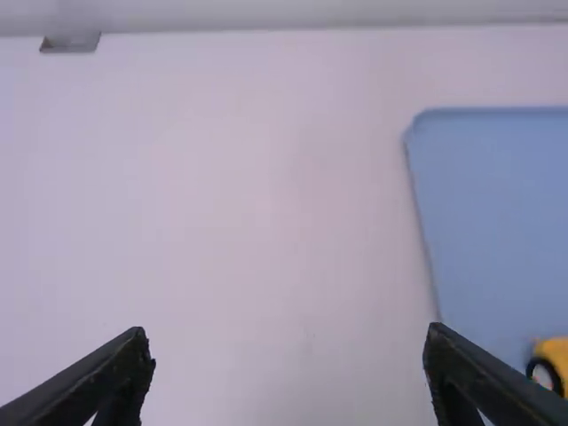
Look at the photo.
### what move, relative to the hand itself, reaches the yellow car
15.8 cm to the right, 10.0 cm down, 7.8 cm forward

